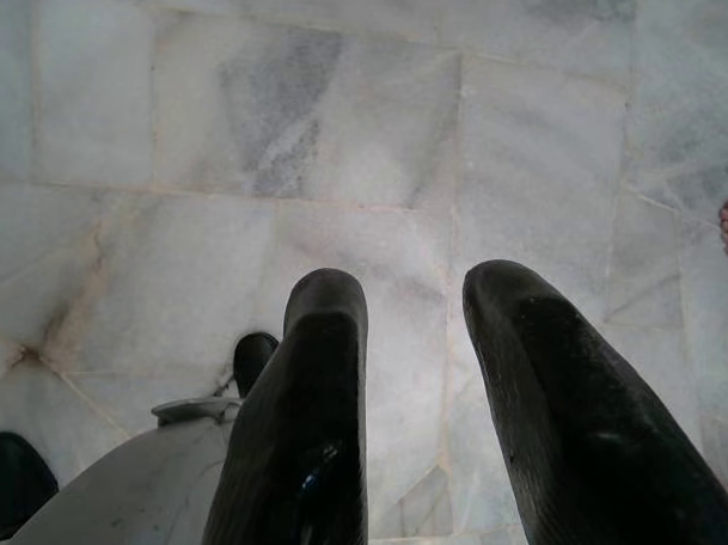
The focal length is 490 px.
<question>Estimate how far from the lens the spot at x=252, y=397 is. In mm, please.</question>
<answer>about 71 mm</answer>
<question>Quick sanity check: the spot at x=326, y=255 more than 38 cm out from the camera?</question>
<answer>yes</answer>
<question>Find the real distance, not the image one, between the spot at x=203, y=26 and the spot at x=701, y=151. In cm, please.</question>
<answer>about 77.0 cm</answer>
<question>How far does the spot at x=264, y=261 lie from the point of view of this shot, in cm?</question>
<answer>about 63.8 cm</answer>
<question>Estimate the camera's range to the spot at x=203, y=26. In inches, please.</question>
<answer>about 25.3 in</answer>
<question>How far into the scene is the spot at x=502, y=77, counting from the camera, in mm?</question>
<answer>about 703 mm</answer>
